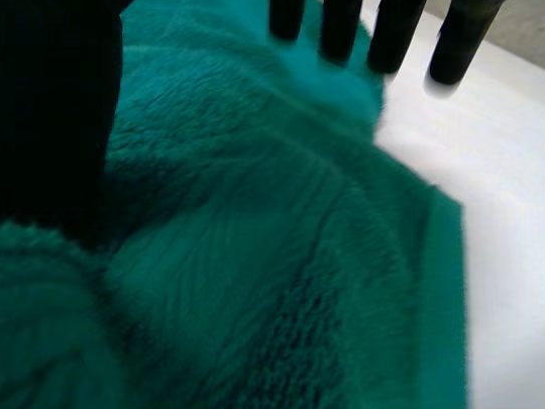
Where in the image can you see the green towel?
[252,271]

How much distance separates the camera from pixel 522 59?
0.508 m

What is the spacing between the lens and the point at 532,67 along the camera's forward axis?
1.585 ft

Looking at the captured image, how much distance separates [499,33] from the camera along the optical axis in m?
0.526

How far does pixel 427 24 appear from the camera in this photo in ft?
1.719

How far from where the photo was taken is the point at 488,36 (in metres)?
0.535

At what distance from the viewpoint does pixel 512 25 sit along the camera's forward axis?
512 millimetres
